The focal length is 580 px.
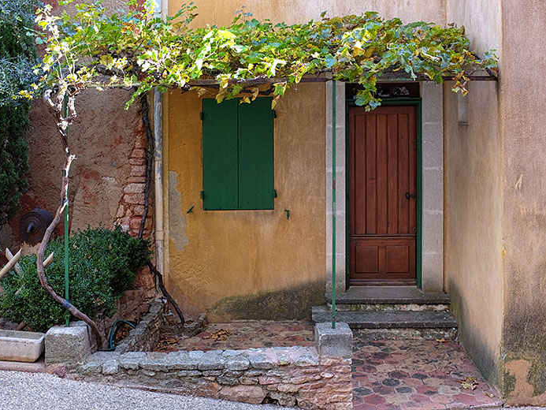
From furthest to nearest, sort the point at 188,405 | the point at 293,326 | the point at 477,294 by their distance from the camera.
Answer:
the point at 293,326, the point at 477,294, the point at 188,405

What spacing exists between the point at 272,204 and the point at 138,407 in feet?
9.52

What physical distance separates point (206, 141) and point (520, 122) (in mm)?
3345

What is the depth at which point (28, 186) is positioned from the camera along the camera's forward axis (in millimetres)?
6522

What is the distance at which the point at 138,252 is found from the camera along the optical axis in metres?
6.25

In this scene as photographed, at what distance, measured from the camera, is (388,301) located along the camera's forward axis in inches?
248

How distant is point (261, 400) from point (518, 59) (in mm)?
3407

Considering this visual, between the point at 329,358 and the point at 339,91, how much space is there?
321cm

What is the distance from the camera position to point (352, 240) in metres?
6.82

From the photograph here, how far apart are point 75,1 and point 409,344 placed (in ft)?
17.3

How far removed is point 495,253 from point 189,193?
133 inches

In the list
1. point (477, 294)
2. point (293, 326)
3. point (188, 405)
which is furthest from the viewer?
point (293, 326)

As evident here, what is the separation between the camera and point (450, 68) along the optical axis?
4661mm

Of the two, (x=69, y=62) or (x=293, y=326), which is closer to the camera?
(x=69, y=62)

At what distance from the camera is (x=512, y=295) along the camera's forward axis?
15.4 ft

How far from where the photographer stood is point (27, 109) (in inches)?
249

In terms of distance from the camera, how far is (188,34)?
17.1ft

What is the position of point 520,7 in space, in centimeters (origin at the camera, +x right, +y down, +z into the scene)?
(196, -157, 462)

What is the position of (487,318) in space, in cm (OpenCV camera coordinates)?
(187, 99, 509)

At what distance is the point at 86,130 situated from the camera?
667cm

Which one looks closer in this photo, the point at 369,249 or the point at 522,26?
the point at 522,26

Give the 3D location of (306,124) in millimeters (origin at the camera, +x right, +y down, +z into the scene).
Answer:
(384, -916, 6590)
